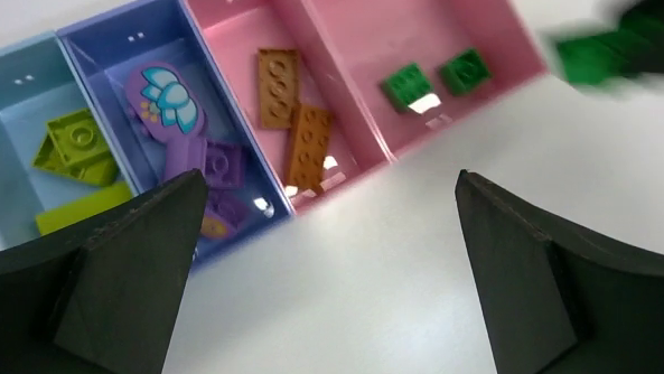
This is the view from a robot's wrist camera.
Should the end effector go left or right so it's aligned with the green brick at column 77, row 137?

left

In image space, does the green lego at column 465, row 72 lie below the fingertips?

no

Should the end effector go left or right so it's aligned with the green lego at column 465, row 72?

right

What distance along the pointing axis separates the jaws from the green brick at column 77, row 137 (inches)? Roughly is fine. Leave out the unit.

4

